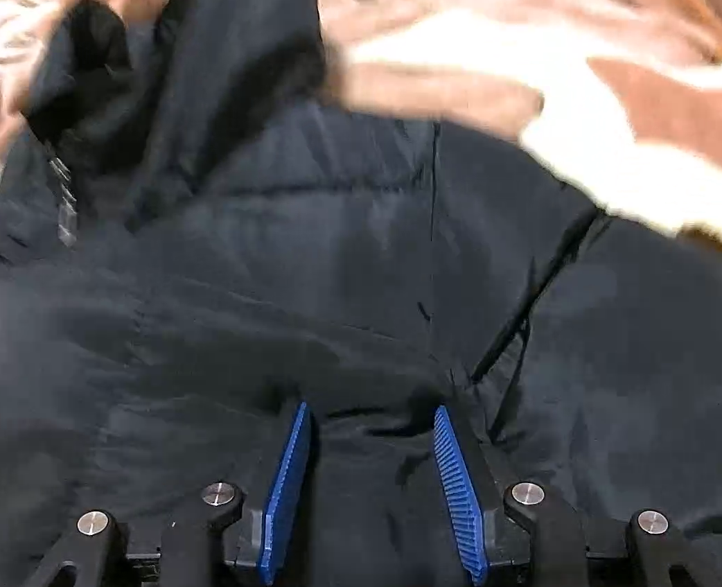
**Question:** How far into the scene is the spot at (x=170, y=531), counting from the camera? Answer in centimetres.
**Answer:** Around 6.3 cm

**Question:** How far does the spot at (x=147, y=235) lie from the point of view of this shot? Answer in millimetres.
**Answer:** Around 144 mm

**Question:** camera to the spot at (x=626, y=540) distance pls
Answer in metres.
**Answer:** Around 0.060 m

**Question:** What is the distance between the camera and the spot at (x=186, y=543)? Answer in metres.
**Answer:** Around 0.061 m

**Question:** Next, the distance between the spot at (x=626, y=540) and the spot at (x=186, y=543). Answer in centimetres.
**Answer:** Around 8.2 cm

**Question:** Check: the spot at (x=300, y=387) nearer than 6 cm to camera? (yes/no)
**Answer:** No

